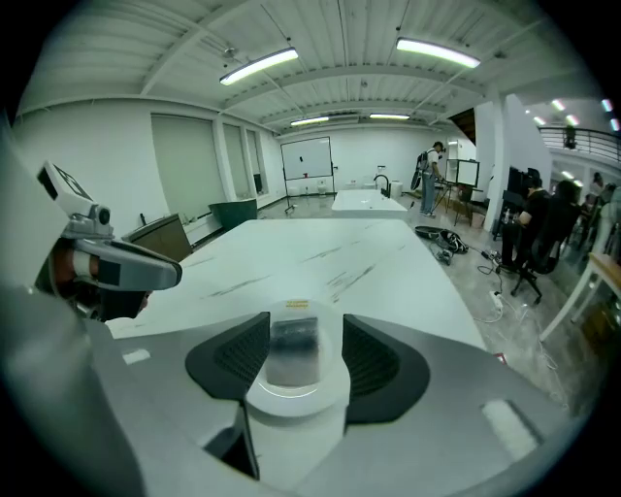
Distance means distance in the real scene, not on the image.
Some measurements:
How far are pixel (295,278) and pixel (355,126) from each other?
5.85 m

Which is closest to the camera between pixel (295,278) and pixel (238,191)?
pixel (295,278)

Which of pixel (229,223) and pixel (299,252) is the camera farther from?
pixel (229,223)

